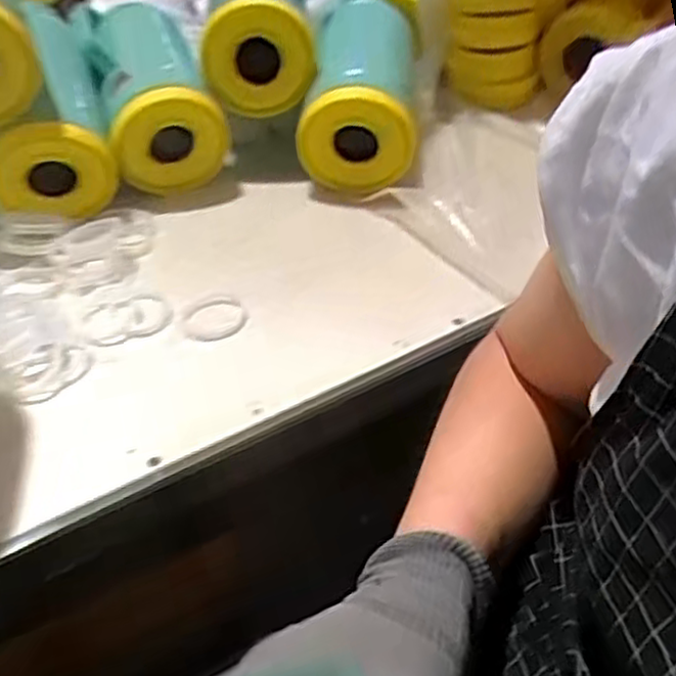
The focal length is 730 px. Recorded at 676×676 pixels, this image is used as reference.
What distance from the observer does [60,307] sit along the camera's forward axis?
0.765 m

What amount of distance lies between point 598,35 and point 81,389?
0.965 m

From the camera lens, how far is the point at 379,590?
0.320 m

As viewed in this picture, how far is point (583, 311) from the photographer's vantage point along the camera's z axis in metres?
0.347

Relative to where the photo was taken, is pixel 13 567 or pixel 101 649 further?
pixel 101 649

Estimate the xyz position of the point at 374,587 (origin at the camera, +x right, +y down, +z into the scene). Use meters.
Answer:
(0.016, 0.111, 0.324)

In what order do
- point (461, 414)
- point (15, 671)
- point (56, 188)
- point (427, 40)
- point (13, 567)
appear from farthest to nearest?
point (427, 40) > point (56, 188) > point (15, 671) > point (13, 567) > point (461, 414)

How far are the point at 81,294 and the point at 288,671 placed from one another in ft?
1.960

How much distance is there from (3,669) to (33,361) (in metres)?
0.366

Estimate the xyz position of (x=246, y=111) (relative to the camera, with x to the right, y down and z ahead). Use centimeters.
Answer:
(-11.9, -29.5, 96.2)

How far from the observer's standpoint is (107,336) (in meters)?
0.728

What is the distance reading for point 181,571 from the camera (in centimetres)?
85.2

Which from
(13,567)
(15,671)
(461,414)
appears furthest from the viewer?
(15,671)

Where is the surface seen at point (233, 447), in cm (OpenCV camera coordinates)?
(-8.9, 9.4, 62.1)

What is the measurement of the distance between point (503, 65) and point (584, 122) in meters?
0.944

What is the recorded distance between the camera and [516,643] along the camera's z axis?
1.333ft

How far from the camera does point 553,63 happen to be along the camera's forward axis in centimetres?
119.3

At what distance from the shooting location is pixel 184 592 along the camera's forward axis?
87.1cm

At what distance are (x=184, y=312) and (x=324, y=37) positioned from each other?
1.656 ft

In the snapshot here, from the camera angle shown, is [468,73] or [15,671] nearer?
[15,671]

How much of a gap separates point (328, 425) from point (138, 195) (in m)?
0.495

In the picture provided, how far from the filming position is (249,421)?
2.831 feet
